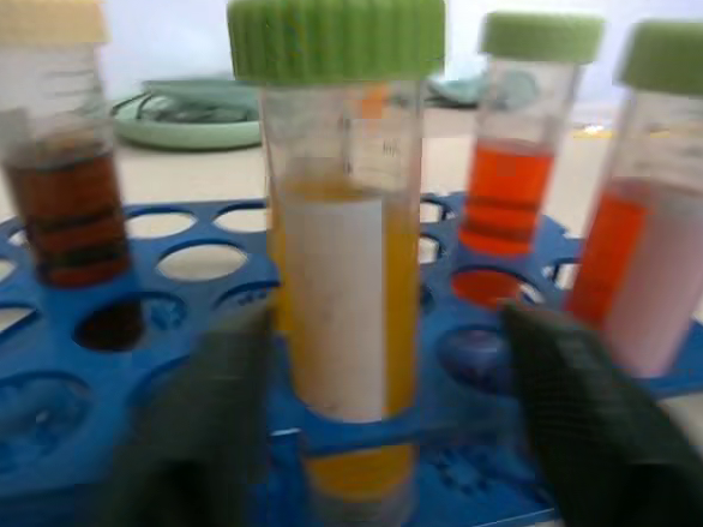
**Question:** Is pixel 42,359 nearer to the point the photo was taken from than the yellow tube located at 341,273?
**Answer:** no

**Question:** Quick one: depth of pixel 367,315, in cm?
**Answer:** 8.7 centimetres

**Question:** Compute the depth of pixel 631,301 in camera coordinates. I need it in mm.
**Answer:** 108 millimetres

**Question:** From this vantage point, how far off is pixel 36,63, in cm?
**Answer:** 11.4 centimetres

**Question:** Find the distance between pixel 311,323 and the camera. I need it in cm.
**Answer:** 8.9 centimetres

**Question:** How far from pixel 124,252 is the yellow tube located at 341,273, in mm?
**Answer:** 96 millimetres

